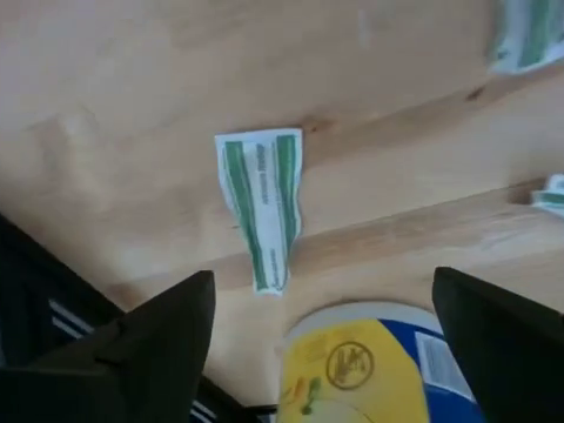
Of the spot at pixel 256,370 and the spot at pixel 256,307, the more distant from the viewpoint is the spot at pixel 256,370.
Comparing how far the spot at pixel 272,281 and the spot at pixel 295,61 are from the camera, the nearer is the spot at pixel 295,61.
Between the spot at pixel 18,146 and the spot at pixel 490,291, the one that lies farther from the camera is the spot at pixel 18,146.
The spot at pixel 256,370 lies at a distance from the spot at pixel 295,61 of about 245 mm.
